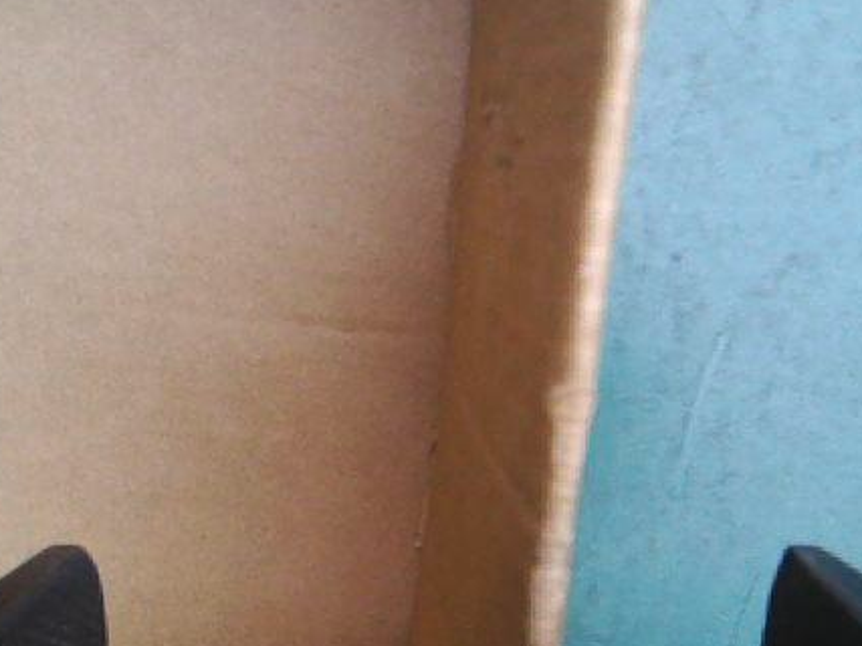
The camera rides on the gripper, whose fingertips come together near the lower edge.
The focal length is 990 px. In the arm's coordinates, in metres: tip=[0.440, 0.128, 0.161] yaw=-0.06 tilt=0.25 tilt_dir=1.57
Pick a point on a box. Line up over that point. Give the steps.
Box: at (150, 285)
Where the gripper would land: (431, 487)
Error right in the picture ≈ -0.054 m
Error up in the picture ≈ 0.036 m
Picture right, in the arm's axes = (cos(yaw), sin(yaw)) = (cos(-0.06), sin(-0.06)) = (0.998, -0.060)
Picture up, in the arm's axes = (-sin(yaw), cos(yaw)) = (0.060, 0.998)
Move = error right × picture right + error up × picture up = -0.054 × (0.998, -0.060) + 0.036 × (0.060, 0.998) = (-0.052, 0.039) m
Target = tip + move = (0.440, 0.128) + (-0.052, 0.039) = (0.388, 0.167) m
Distance to move = √((-0.052)² + 0.039²) = 0.065 m
Lined up to begin with (within 0.02 m)? 0.065 ≥ 0.02, so no
